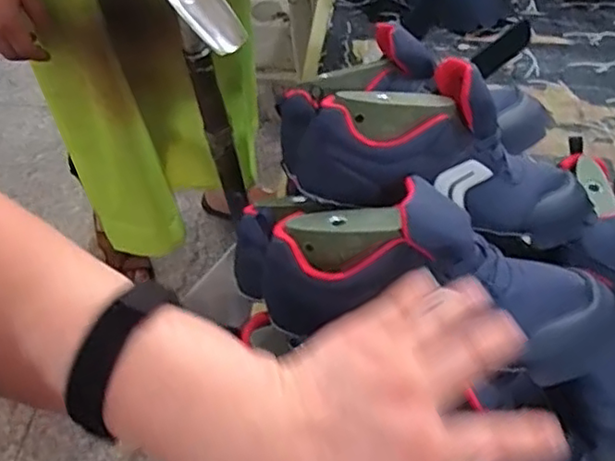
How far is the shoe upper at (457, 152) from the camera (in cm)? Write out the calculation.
Edges: (280, 135), (591, 204)
Real span ≈ 26.4 cm
Span in pixels = √((591 - 280)² + (204 - 135)²) = 319 px
Focal length ≈ 640 px
Distance from the camera = focal length × real span / span in pixels = 640 × 26.4 / 319 = 53.0 cm
